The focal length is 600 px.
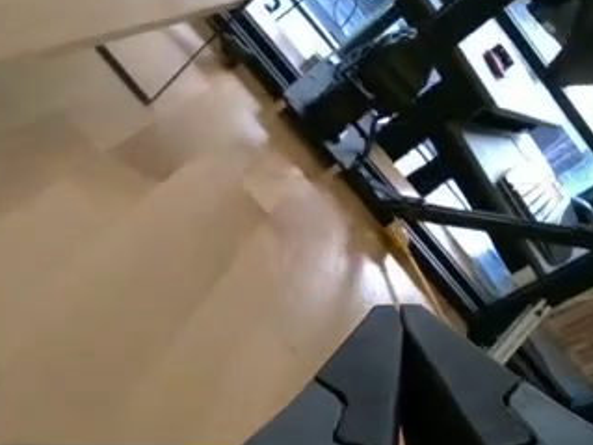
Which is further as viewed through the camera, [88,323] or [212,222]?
[212,222]

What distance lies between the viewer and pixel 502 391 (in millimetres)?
70

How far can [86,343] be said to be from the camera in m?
0.397

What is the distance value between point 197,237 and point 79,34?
241mm

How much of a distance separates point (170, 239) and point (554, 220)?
939mm

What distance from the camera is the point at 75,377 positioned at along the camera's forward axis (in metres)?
0.379

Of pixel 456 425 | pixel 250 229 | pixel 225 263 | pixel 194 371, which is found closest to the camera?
pixel 456 425

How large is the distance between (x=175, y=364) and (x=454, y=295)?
0.505m

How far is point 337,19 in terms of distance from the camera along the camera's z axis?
3.367 meters

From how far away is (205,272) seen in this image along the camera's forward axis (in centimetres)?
51.3

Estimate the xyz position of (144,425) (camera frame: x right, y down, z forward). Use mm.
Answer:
(-98, 131, 395)

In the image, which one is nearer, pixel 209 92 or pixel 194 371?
pixel 194 371

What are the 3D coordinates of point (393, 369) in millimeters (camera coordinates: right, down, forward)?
(13, 19, 77)

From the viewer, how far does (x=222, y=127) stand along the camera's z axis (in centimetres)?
65.1

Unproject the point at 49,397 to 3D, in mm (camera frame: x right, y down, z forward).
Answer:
(-144, 103, 362)

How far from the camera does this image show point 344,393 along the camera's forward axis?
0.070 metres

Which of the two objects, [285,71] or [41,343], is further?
[285,71]

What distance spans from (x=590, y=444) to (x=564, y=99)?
3760mm

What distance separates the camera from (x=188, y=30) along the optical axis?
27.75 inches

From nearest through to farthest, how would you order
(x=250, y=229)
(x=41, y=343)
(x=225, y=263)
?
(x=41, y=343)
(x=225, y=263)
(x=250, y=229)

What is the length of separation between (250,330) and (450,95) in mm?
740

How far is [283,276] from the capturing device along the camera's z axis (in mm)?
589

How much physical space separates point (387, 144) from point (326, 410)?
1130mm
